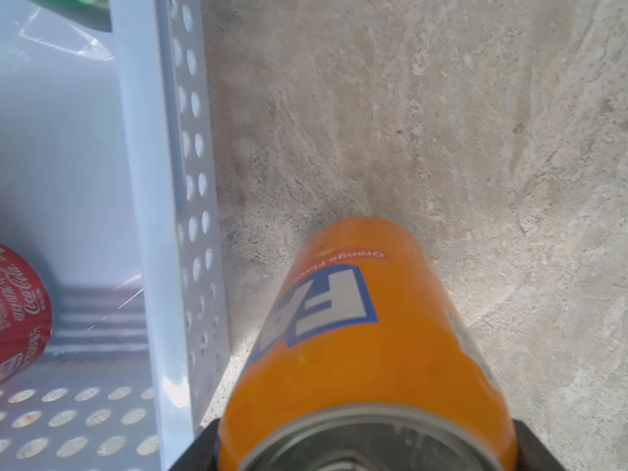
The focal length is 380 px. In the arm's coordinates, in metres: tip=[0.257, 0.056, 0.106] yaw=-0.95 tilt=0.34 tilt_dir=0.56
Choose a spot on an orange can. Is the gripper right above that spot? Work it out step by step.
Orange can: pixel (366, 331)
Spot straight below the gripper: (361, 303)
Offset right in the picture ≈ 0.000 m
Offset up in the picture ≈ 0.029 m, after correcting for the viewing angle (in raw pixels, the point is below the landing spot)
Picture right, in the arm's axes = (cos(yaw), sin(yaw)) = (cos(-0.95), sin(-0.95)) = (0.582, -0.813)
Picture up, in the arm's axes = (-sin(yaw), cos(yaw)) = (0.813, 0.582)
Move = offset right × picture right + offset up × picture up = 0.000 × (0.582, -0.813) + 0.029 × (0.813, 0.582) = (0.024, 0.017) m
New position = tip + move = (0.257, 0.056) + (0.024, 0.017) = (0.281, 0.073) m
Length of the move = √(0.024² + 0.017²) = 0.029 m
Lined up (within 0.02 m)? 0.029 ≥ 0.02, so no
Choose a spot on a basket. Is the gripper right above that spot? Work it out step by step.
Basket: pixel (156, 156)
Spot straight below the gripper: (361, 303)
Offset right in the picture ≈ -0.053 m
Offset up in the picture ≈ 0.065 m
Picture right, in the arm's axes = (cos(yaw), sin(yaw)) = (cos(-0.95), sin(-0.95)) = (0.582, -0.813)
Picture up, in the arm's axes = (-sin(yaw), cos(yaw)) = (0.813, 0.582)
Move = offset right × picture right + offset up × picture up = -0.053 × (0.582, -0.813) + 0.065 × (0.813, 0.582) = (0.022, 0.081) m
New position = tip + move = (0.257, 0.056) + (0.022, 0.081) = (0.279, 0.137) m
Length of the move = √(0.022² + 0.081²) = 0.084 m
Lined up (within 0.02 m)? 0.084 ≥ 0.02, so no
